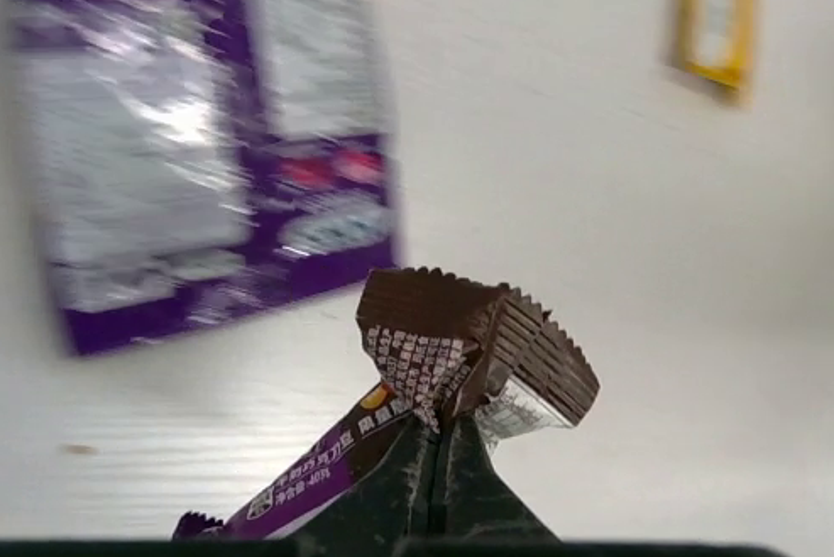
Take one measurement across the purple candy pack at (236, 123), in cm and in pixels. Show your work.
True size ≈ 12.5 cm
Opposite edges: (27, 153), (384, 102)
Apparent size = √((384 - 27)² + (153 - 102)²) = 361 px
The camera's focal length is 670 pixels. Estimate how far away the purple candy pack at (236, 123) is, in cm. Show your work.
Depth = focal length · true size / apparent size = 670 · 12.5 / 361 = 23.2 cm
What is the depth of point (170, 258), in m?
0.23
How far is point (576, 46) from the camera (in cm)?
34.8
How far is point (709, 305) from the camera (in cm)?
44.9
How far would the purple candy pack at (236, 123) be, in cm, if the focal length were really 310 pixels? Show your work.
Depth = focal length · true size / apparent size = 310 · 12.5 / 361 = 10.7 cm
